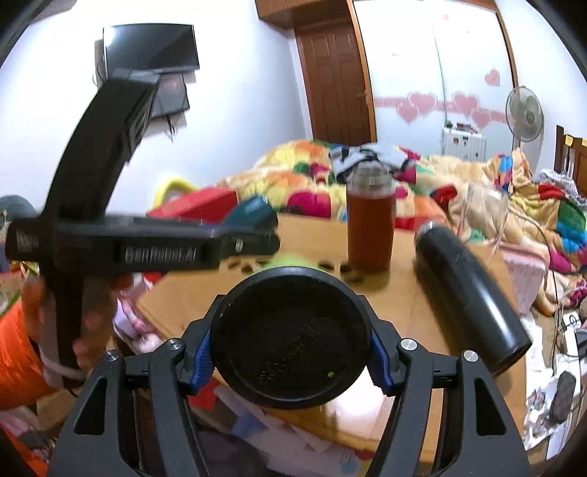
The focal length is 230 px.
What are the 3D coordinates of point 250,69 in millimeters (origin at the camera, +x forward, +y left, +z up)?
(1688, 368, 1680)

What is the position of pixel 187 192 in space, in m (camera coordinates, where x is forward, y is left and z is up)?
(1.417, 0.693, 0.346)

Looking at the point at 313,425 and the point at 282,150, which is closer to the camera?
the point at 313,425

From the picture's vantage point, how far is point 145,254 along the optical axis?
78mm

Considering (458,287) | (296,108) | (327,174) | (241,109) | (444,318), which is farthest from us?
(296,108)

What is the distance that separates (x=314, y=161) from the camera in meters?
1.083

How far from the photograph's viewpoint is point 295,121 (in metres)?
2.545

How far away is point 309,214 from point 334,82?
2.570 meters

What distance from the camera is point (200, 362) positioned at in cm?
7.1

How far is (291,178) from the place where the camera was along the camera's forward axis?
69.6 centimetres

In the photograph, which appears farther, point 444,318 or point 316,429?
point 444,318

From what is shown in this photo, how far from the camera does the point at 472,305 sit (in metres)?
0.145

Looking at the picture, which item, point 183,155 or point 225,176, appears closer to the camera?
point 183,155

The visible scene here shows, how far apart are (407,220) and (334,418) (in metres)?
0.492

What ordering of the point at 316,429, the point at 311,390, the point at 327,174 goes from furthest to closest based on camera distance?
the point at 327,174, the point at 316,429, the point at 311,390

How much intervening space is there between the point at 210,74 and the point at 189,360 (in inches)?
77.00

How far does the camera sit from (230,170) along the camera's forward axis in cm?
177.8

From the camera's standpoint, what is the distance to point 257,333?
0.301 feet

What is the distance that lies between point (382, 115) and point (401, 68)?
21.17 inches

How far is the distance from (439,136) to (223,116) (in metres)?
1.916

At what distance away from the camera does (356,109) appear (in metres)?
2.339

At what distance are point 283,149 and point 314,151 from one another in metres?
0.167

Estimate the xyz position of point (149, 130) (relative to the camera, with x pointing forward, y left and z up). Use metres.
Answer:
(1.075, 0.856, 0.693)
